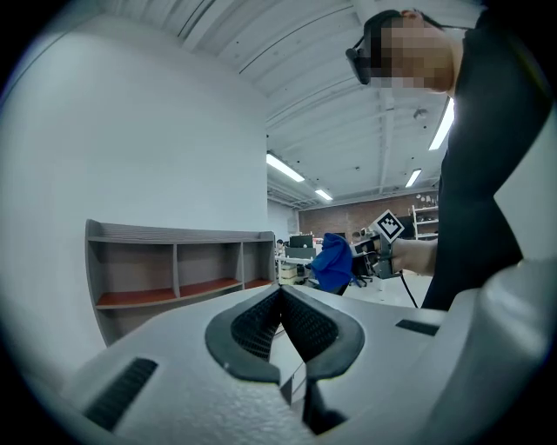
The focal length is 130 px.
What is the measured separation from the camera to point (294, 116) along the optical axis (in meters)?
1.514

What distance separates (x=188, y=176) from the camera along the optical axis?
1.842ft

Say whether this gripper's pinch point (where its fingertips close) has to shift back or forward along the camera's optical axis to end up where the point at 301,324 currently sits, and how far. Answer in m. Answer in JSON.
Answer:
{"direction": "back", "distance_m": 0.032}

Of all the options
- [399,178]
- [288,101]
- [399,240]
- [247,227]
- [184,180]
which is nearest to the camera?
[399,240]

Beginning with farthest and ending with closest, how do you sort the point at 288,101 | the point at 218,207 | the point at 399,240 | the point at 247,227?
the point at 288,101, the point at 247,227, the point at 218,207, the point at 399,240

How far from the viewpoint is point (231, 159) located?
780mm

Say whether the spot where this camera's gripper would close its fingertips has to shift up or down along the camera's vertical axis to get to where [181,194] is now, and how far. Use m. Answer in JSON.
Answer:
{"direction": "up", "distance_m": 0.181}

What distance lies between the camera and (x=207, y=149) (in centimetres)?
64.8

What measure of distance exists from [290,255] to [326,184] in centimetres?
234.5

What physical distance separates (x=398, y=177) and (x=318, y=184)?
8.009ft

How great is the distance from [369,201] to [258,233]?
4.662 meters

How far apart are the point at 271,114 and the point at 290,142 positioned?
0.667m

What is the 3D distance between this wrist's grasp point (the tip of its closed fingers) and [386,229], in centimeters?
29.4

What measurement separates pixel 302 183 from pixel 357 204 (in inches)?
88.85

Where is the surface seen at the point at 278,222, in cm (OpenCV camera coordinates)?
(-2.0, 2.7, 410.8)

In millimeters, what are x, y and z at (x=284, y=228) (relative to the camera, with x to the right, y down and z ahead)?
(178, 228, 4276)

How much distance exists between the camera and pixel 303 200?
169.08 inches

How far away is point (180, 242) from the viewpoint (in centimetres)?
41.0

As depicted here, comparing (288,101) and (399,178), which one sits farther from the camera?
(399,178)

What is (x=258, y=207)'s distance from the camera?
3.085ft

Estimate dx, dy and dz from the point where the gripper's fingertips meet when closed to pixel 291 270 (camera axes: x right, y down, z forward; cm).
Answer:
(33.7, 123.6, 317.0)

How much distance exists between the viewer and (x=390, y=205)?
375.6cm

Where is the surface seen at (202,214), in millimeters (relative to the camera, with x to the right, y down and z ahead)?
(-386, -35, 611)

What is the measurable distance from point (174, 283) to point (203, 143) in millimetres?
716

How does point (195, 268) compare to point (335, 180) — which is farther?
point (335, 180)

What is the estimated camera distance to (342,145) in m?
2.103

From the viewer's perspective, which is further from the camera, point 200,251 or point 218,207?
point 218,207
